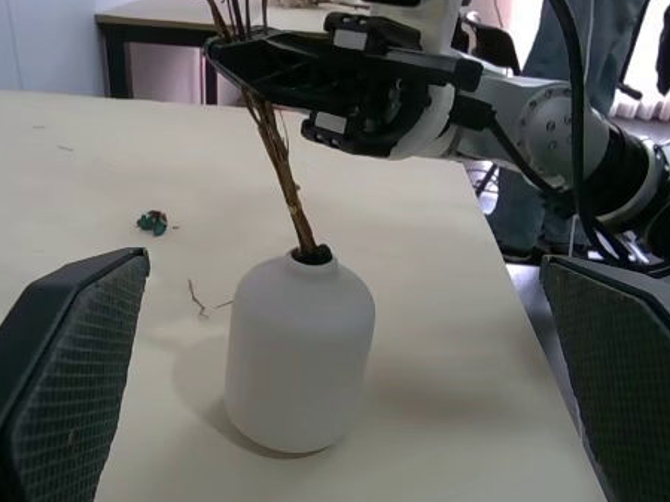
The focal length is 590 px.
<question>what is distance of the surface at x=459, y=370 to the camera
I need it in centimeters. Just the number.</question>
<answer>36.8</answer>
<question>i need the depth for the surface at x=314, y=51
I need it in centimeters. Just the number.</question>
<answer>25.5</answer>
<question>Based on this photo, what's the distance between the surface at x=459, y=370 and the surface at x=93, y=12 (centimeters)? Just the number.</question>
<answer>111.0</answer>
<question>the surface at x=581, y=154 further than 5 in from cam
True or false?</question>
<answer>True.</answer>
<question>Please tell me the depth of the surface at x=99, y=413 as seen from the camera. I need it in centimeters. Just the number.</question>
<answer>7.8</answer>
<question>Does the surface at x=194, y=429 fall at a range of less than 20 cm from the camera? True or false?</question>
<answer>False.</answer>
